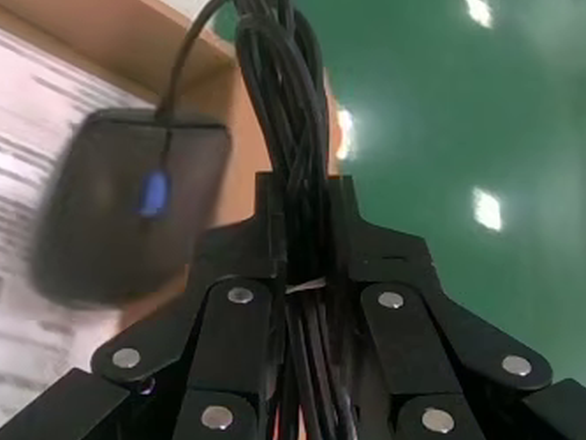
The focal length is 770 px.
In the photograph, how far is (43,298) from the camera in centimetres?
29.3

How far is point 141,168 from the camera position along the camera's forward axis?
0.977ft

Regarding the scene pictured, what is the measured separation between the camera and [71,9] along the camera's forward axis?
297mm

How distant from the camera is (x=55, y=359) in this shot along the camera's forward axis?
292 millimetres

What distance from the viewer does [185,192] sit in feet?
1.001

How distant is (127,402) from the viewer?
3.80 inches
